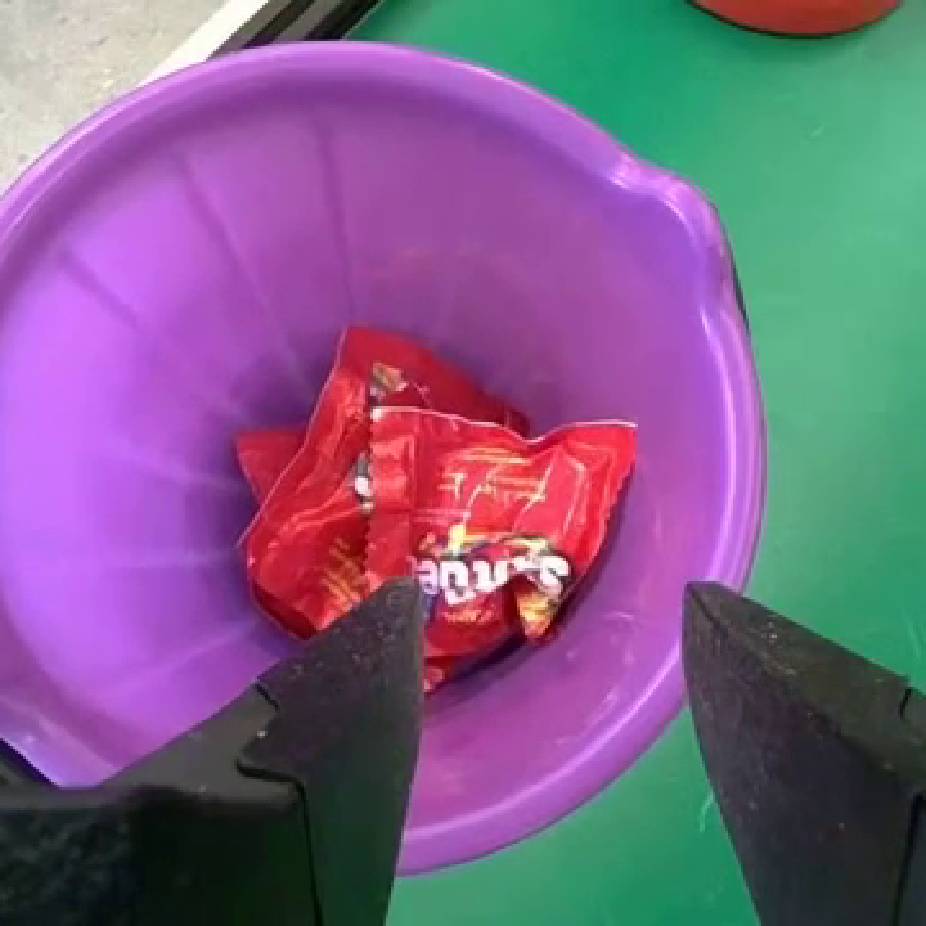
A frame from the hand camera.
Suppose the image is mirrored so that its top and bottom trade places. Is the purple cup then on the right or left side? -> left
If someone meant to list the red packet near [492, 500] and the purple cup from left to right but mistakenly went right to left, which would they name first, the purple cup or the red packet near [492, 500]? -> the red packet
